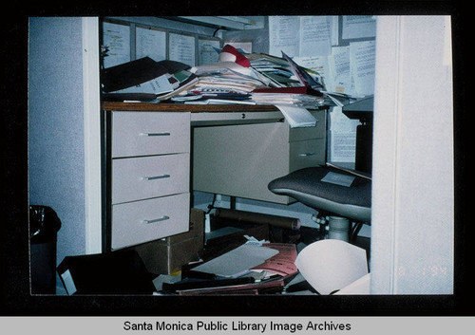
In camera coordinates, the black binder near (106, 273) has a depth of 2.04 metres.
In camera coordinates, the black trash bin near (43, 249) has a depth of 2.01 metres.
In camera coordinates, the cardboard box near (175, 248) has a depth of 2.48 metres.
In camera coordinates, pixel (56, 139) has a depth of 2.11 metres.
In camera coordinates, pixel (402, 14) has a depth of 1.46 metres.
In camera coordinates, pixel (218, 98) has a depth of 2.36 metres.
